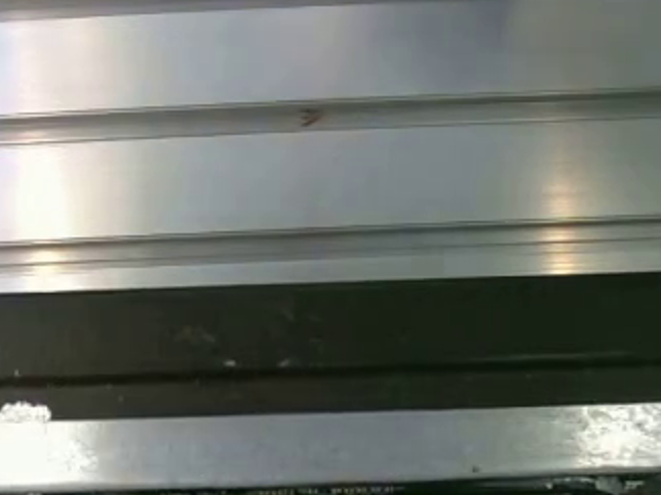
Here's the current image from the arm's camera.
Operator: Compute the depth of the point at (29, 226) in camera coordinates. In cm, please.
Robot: Roughly 24.7 cm.
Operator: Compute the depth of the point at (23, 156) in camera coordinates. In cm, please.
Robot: Roughly 25.1 cm.
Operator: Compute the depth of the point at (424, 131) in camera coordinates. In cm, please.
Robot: Roughly 26.6 cm.
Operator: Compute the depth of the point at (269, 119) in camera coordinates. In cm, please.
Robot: Roughly 26.2 cm.
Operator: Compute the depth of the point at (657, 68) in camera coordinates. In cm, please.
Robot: Roughly 27.4 cm.
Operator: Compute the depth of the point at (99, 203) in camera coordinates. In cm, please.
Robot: Roughly 25.1 cm.
